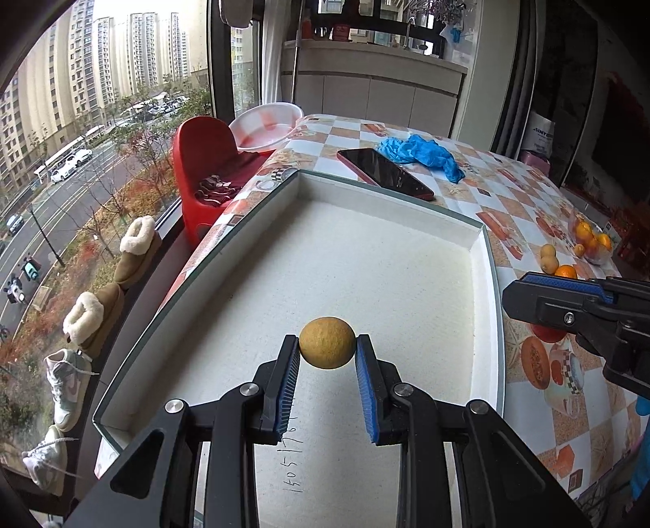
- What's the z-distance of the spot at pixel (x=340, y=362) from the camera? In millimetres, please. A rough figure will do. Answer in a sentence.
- I'd say 110 mm.
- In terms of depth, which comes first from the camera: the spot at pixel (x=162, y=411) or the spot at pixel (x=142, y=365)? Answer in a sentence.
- The spot at pixel (x=162, y=411) is in front.
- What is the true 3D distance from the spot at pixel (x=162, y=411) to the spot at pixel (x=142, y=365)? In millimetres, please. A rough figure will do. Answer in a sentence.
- It comes to 78 mm.
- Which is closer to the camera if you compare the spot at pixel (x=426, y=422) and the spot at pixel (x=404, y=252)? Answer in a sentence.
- That's the spot at pixel (x=426, y=422).
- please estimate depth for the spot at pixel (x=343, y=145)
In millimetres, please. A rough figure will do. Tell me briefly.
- About 414 mm from the camera.
